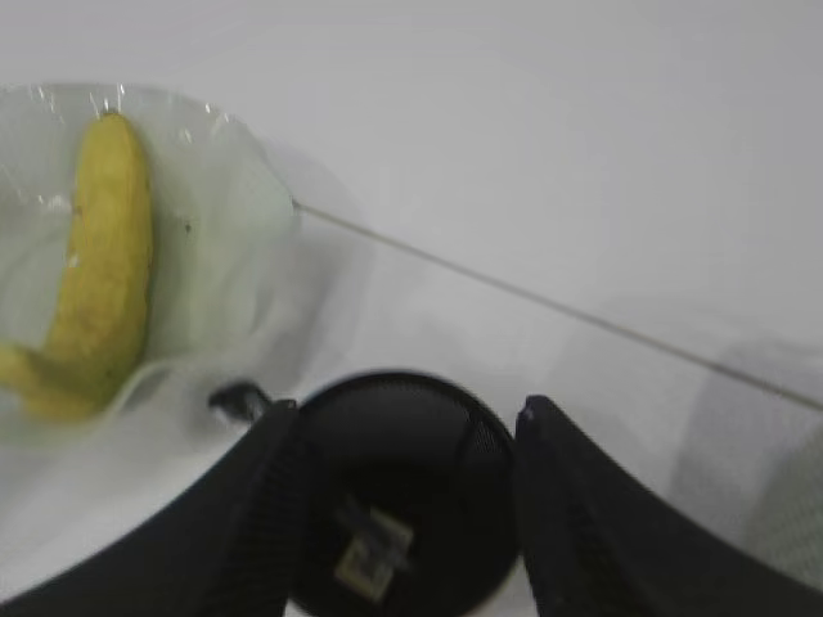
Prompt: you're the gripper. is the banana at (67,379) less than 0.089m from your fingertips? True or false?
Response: False.

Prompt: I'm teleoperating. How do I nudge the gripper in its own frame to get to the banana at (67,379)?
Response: Left by 0.127m, then down by 0.060m, then forward by 0.109m.

